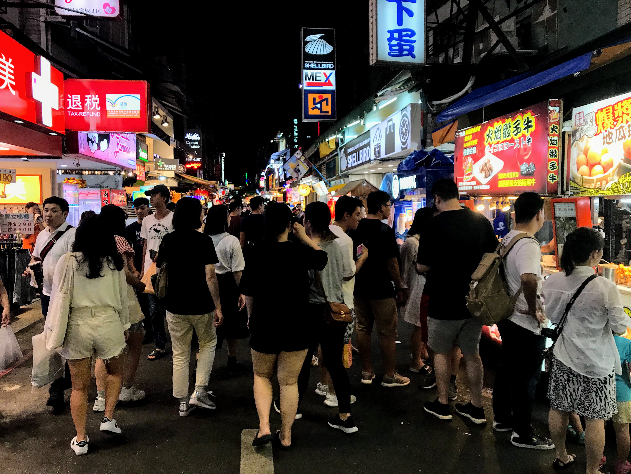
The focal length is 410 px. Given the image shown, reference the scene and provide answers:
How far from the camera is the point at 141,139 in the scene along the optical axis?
59.5 feet

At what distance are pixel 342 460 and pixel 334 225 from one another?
216cm

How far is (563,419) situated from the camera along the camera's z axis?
123 inches

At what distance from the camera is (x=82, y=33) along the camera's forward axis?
1316 cm

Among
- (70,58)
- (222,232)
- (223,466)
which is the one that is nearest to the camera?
(223,466)

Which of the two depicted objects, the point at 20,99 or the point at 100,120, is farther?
the point at 100,120

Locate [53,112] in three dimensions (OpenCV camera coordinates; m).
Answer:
(-5.49, -2.60, 8.60)

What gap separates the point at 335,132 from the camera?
2016 cm

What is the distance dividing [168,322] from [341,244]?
1.86m

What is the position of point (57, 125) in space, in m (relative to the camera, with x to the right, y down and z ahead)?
(-5.37, -2.31, 8.55)

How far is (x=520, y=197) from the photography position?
11.4ft

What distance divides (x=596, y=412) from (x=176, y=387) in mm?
3525

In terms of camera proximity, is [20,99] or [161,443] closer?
[161,443]

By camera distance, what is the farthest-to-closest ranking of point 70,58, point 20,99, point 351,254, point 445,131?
point 70,58, point 445,131, point 20,99, point 351,254

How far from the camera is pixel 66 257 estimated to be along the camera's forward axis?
328cm

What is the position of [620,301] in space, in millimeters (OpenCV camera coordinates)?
(2138, 454, 2885)

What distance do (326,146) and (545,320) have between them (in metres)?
19.4

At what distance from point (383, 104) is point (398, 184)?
4792 millimetres

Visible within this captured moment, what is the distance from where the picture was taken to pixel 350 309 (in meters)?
4.16

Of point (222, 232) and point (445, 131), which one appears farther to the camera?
point (445, 131)

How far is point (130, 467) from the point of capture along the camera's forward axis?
10.7 ft

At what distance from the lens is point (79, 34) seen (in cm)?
1311

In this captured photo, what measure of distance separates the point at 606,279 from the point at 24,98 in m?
8.76
